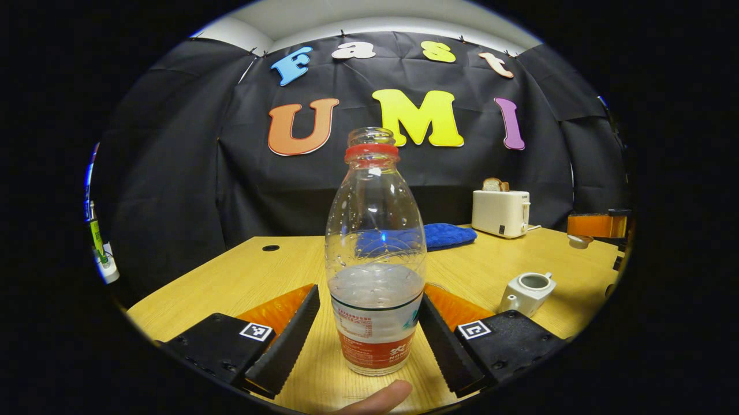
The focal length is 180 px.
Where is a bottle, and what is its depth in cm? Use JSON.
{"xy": [376, 238], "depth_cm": 9.7}
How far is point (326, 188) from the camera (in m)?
0.59
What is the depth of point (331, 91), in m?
0.58
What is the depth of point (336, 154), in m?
0.59
